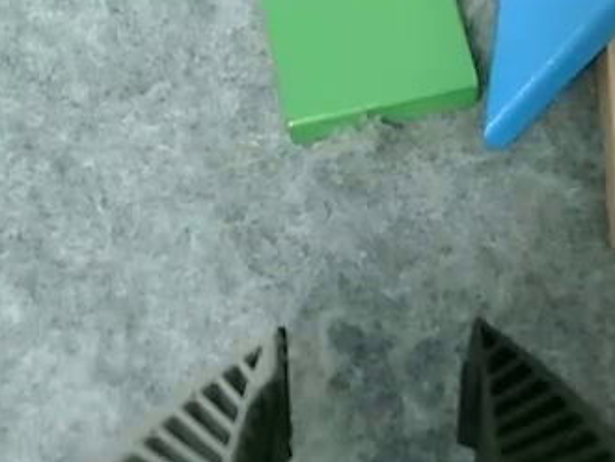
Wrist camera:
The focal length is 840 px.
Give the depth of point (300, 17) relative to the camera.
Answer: 158 mm
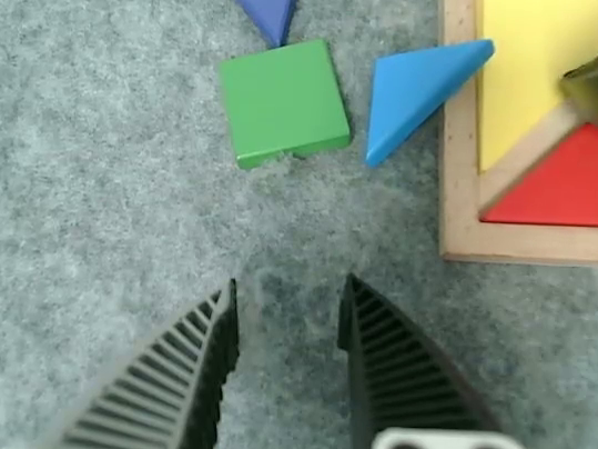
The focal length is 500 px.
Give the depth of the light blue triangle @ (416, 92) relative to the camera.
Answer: 148 mm
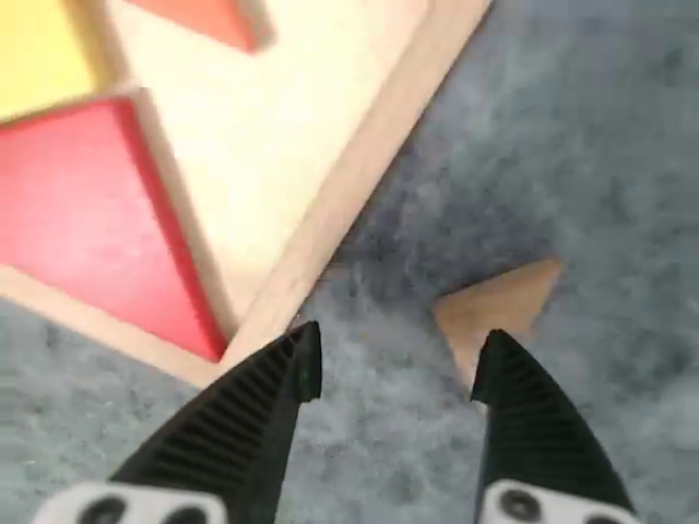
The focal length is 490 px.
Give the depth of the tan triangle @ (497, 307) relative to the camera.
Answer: 124 mm
